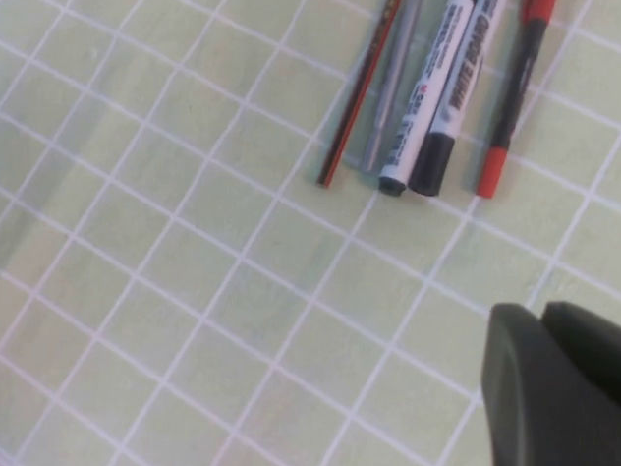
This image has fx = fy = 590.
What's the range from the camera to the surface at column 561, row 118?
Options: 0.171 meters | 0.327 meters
0.327 meters
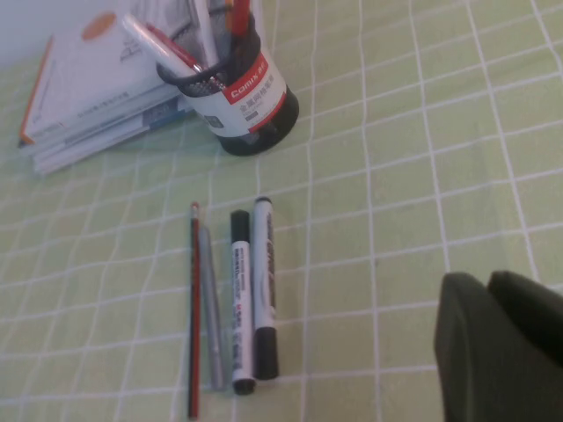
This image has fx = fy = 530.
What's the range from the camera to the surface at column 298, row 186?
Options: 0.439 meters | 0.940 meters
0.439 meters
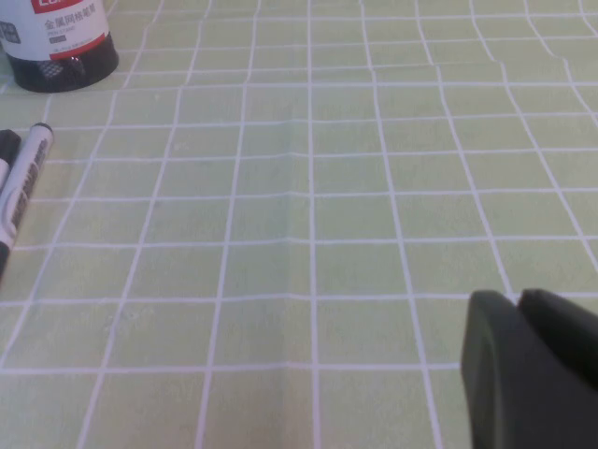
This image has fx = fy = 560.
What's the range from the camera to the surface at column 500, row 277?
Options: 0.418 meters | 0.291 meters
0.291 meters
